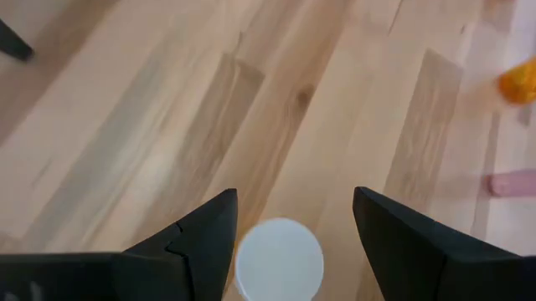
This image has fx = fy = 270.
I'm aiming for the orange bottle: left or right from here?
Right.
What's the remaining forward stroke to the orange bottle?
18.9 centimeters.
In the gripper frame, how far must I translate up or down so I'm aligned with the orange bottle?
Up by 3.2 centimeters.
